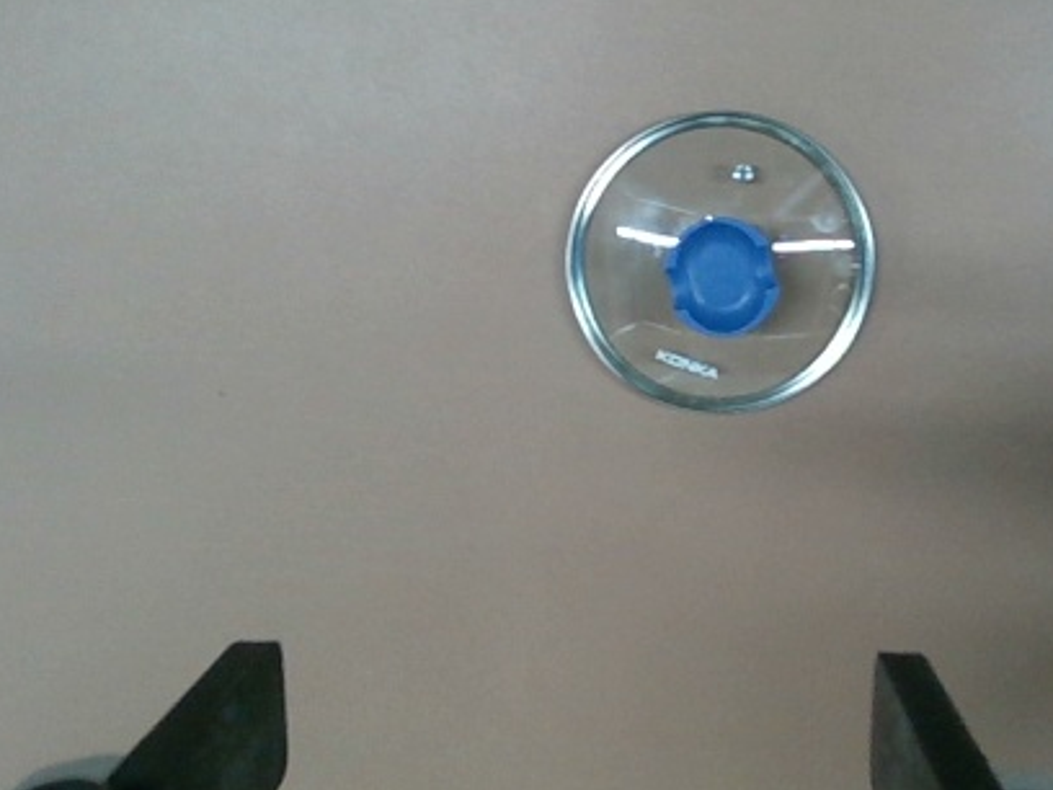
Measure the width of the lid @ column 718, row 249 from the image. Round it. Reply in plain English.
About 17 centimeters, judging by the image.
